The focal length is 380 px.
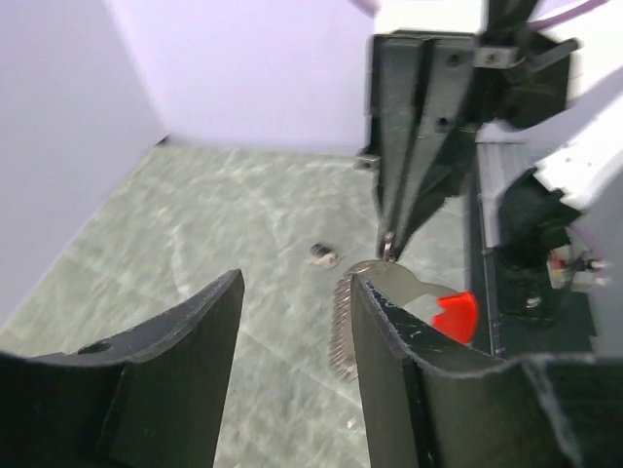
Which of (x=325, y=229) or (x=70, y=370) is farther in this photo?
(x=325, y=229)

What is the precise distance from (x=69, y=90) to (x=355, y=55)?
519 mm

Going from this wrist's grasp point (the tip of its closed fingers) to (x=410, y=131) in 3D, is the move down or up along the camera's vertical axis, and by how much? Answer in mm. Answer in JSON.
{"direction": "up", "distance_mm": 78}

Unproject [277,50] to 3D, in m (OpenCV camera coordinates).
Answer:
(-0.061, -0.351, 0.715)

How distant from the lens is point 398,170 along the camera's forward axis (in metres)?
0.219

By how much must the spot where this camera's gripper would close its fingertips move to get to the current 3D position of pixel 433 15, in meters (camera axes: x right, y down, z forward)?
(0.078, -0.147, 0.072)

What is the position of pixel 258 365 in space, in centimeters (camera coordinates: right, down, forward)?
(-7.0, 17.5, 51.7)

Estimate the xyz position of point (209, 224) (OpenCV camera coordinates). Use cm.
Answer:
(-18.7, -2.2, 70.9)

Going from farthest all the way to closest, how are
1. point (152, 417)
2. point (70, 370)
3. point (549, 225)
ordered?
1. point (549, 225)
2. point (152, 417)
3. point (70, 370)

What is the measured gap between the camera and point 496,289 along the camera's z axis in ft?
1.763

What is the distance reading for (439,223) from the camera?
644mm

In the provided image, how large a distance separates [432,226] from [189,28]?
58.6 centimetres

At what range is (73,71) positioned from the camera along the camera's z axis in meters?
0.678

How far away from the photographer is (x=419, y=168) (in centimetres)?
21.6

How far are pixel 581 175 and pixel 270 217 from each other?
0.471 m

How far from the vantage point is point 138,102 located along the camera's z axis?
33.10 inches

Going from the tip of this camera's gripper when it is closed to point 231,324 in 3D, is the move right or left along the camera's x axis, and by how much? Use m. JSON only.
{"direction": "left", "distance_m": 0.021}

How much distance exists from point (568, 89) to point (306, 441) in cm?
44.1

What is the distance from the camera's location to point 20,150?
61.0 cm

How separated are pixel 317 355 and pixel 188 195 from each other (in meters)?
0.438

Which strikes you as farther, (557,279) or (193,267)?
(193,267)

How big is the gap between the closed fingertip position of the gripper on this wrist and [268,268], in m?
0.480

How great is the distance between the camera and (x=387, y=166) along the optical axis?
221 millimetres

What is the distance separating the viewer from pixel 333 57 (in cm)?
70.0

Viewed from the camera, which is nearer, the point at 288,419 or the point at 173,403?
the point at 173,403

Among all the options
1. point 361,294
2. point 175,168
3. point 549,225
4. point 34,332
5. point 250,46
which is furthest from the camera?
point 175,168

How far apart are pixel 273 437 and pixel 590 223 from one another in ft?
1.890
